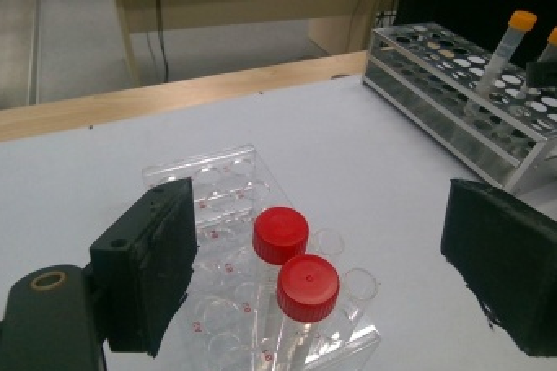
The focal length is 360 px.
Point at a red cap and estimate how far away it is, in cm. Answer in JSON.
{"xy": [308, 283], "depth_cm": 11.7}
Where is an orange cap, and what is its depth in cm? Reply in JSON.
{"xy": [523, 20], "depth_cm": 33.0}
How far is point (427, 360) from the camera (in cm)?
22.6
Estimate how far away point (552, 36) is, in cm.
31.1
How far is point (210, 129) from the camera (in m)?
0.384
